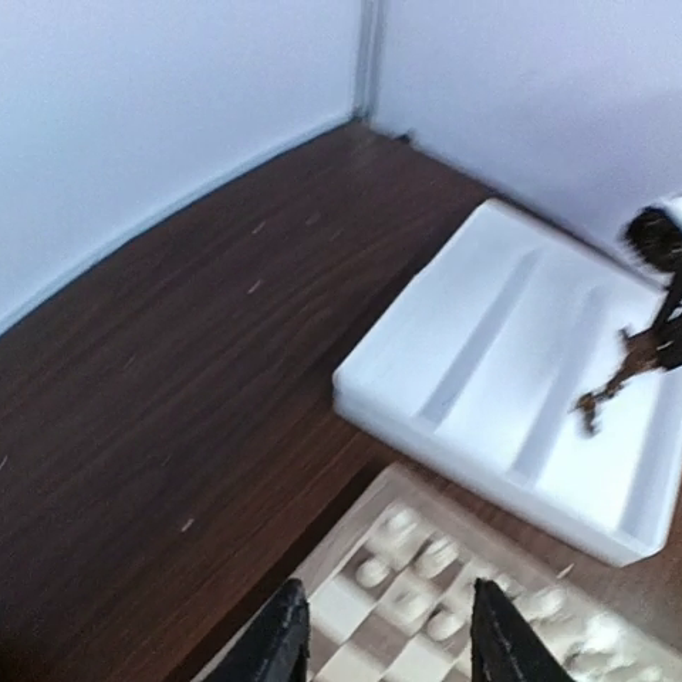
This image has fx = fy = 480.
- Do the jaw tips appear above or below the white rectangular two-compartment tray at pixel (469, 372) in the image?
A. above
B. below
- B
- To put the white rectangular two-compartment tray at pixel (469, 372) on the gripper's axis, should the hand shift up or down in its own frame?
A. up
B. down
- B
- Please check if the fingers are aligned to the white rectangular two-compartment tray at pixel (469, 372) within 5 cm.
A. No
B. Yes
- A
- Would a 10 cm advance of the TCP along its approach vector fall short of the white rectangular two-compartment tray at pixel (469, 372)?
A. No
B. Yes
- B
